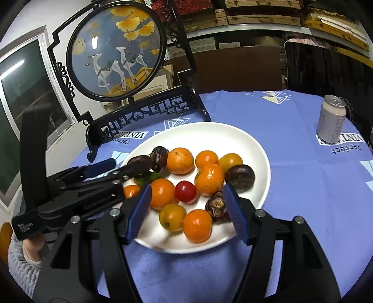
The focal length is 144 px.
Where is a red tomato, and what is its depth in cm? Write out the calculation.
Position in the image: (186, 191)
Edges: (178, 200), (193, 184)
Size in the image = √((193 - 178)² + (200 - 184)²) = 22 px
Physical size ≈ 2.9 cm
Distance from the camera = focal length · physical size / size in the image = 144 · 2.9 / 22 = 19.0 cm
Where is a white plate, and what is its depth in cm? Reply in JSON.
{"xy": [209, 132], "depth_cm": 29.0}
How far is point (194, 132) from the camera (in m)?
0.30
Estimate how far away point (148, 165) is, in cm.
19.2
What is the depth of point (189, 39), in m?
0.86
